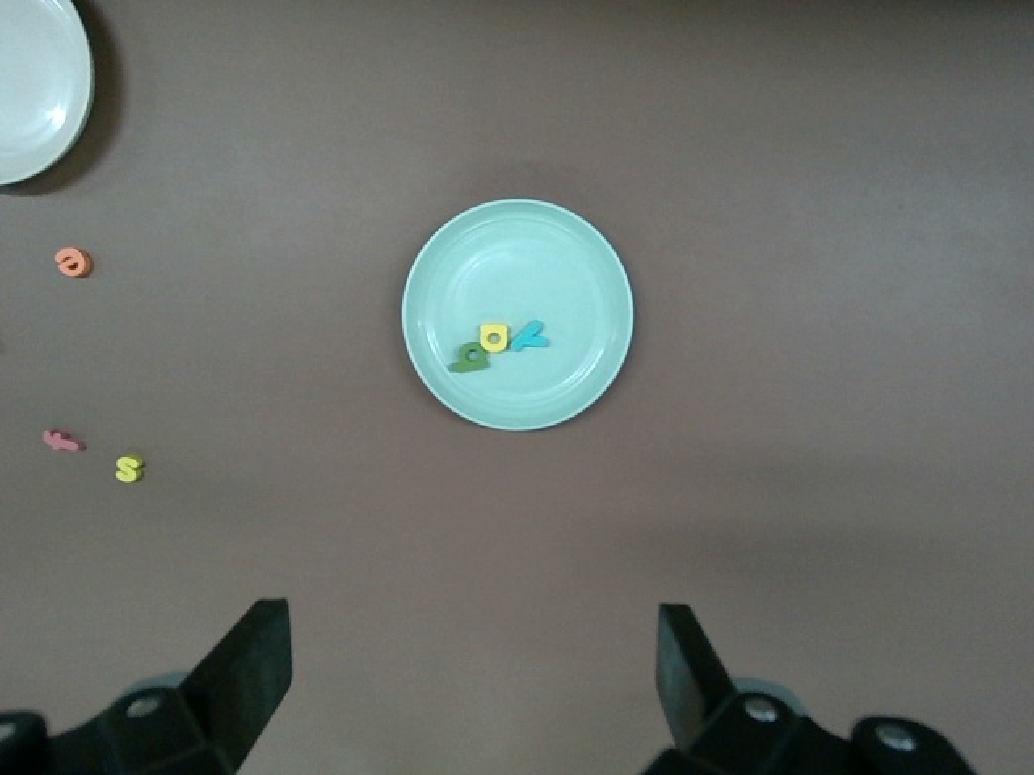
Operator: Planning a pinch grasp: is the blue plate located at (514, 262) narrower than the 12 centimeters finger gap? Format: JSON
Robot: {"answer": false}
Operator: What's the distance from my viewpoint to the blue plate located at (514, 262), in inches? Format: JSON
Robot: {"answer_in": 22}
